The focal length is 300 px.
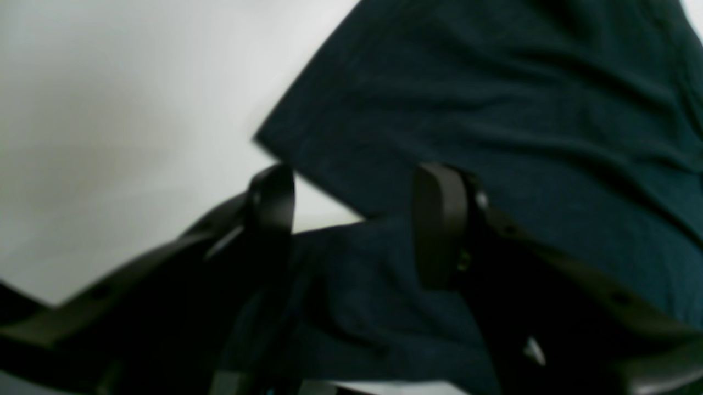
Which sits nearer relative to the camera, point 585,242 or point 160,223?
point 160,223

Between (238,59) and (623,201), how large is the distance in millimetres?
317

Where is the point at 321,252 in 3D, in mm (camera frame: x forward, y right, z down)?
(173, -21, 30)

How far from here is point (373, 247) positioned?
18.0cm

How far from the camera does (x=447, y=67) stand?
0.639 ft

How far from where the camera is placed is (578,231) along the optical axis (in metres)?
0.243

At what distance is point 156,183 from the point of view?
0.437 ft

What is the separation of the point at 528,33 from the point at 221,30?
0.683 feet

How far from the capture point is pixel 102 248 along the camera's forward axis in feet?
0.419

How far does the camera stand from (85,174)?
0.406 feet

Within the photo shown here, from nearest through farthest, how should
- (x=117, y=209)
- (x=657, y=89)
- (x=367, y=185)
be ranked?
1. (x=117, y=209)
2. (x=367, y=185)
3. (x=657, y=89)

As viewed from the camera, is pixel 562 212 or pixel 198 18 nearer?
pixel 198 18

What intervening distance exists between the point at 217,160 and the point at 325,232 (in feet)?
0.225

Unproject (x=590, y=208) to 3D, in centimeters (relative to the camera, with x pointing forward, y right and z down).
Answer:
(24.7, 19.4, 0.7)

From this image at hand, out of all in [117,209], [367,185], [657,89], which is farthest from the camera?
[657,89]

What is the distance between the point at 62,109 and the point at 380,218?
15.6 cm

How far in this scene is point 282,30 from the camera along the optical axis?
0.149 m

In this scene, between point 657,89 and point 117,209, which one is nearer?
point 117,209

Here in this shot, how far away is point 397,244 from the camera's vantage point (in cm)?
18.2

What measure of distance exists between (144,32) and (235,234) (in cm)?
11.4

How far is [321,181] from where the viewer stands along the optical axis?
0.563 ft

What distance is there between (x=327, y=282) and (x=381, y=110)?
0.354ft

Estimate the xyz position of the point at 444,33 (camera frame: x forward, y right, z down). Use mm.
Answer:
(191, 56, -107)
